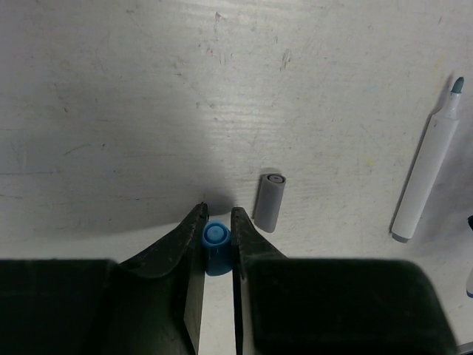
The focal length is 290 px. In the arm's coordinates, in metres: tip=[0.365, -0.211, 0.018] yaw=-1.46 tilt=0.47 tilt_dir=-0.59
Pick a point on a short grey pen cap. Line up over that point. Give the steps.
Short grey pen cap: at (270, 202)
Spot straight below the gripper: (218, 208)
Gap right in the image ~ 0.026 m
Gap up in the image ~ 0.004 m
Image right, in the arm's axes = (cos(yaw), sin(yaw)) = (cos(-1.46), sin(-1.46)) = (0.111, -0.994)
Image up, in the arm's axes = (-sin(yaw), cos(yaw)) = (0.994, 0.111)
Move = gap right * image right + gap up * image up = 0.026 * (0.111, -0.994) + 0.004 * (0.994, 0.111) = (0.007, -0.025) m
New position = tip + move = (0.365, -0.211) + (0.007, -0.025) = (0.372, -0.236) m
Distance to move = sqrt(0.007**2 + (-0.025)**2) = 0.026 m
Lined up before moving (within 0.02 m)? 0.026 >= 0.02, so no
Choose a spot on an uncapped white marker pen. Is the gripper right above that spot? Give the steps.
Uncapped white marker pen: at (430, 178)
Spot straight below the gripper: (218, 208)
Gap right in the image ~ 0.129 m
Gap up in the image ~ 0.002 m
Image right, in the arm's axes = (cos(yaw), sin(yaw)) = (cos(-1.46), sin(-1.46)) = (0.111, -0.994)
Image up, in the arm's axes = (-sin(yaw), cos(yaw)) = (0.994, 0.111)
Move = gap right * image right + gap up * image up = 0.129 * (0.111, -0.994) + 0.002 * (0.994, 0.111) = (0.016, -0.128) m
New position = tip + move = (0.365, -0.211) + (0.016, -0.128) = (0.381, -0.339) m
Distance to move = sqrt(0.016**2 + (-0.128)**2) = 0.129 m
Lined up (within 0.02 m)? 0.129 >= 0.02, so no
